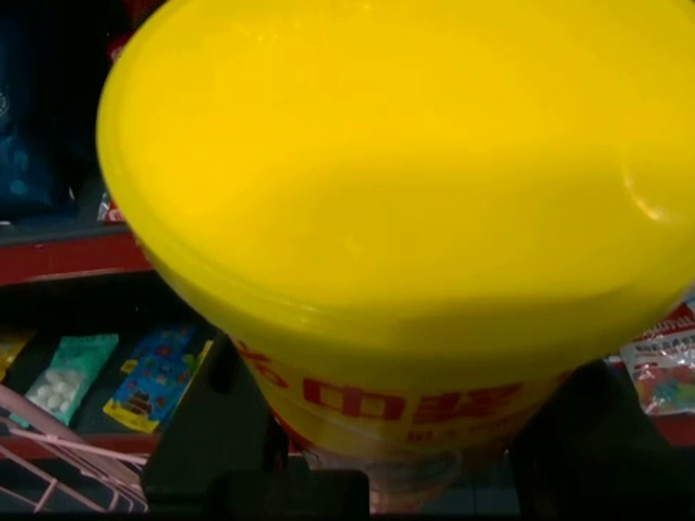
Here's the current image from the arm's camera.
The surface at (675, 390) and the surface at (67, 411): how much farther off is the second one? about 7.3 inches
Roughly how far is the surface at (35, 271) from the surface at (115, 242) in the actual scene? about 4.6 inches
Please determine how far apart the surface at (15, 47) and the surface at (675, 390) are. about 38.8 inches
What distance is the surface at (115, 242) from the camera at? about 20.0 inches
